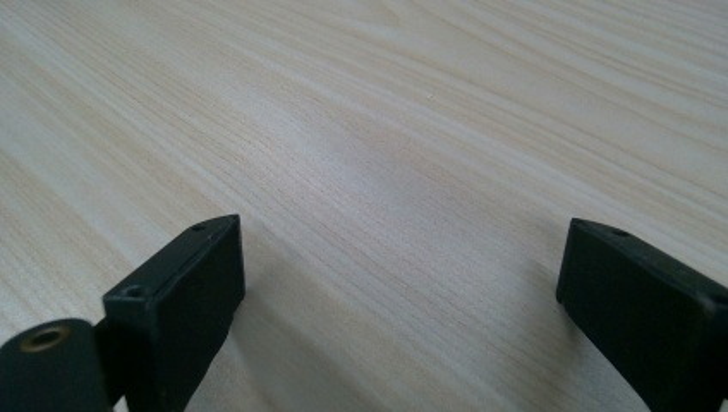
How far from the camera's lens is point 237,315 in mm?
101

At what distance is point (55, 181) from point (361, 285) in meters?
0.104

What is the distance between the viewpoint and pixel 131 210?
0.376ft

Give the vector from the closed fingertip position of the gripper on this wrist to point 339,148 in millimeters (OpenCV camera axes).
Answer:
(-17, -26, 13)

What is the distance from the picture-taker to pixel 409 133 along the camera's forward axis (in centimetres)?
12.8

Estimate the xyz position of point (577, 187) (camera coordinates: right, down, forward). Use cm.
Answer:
(6.8, -0.6, 11.8)

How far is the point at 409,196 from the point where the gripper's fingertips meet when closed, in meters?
0.012

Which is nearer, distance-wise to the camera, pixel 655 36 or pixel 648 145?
pixel 648 145

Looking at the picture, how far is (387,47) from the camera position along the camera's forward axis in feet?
0.486

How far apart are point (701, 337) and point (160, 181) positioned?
5.30 inches

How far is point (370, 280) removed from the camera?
10.5 cm

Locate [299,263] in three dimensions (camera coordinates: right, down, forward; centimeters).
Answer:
(-1.8, 1.7, 10.7)

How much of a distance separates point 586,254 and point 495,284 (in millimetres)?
29

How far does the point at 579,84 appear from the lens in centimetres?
13.9

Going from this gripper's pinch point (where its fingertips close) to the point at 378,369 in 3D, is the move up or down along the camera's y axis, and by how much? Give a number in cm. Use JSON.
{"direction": "down", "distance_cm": 3.5}

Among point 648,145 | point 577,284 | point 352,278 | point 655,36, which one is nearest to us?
point 577,284

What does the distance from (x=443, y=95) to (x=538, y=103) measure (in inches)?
1.35

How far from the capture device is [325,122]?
0.428ft

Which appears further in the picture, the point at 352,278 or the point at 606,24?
the point at 606,24

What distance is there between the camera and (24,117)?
0.432 ft

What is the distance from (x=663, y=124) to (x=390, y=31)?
0.348 feet

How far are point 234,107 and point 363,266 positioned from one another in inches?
2.96

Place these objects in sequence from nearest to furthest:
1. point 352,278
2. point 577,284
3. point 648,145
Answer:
point 577,284
point 352,278
point 648,145

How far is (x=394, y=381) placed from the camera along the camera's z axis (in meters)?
0.093

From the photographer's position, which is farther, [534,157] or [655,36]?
[655,36]

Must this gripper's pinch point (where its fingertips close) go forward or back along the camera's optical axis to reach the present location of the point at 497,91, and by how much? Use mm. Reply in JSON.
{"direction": "forward", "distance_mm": 25}

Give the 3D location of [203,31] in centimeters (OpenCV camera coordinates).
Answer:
(-6.6, -7.2, 15.3)
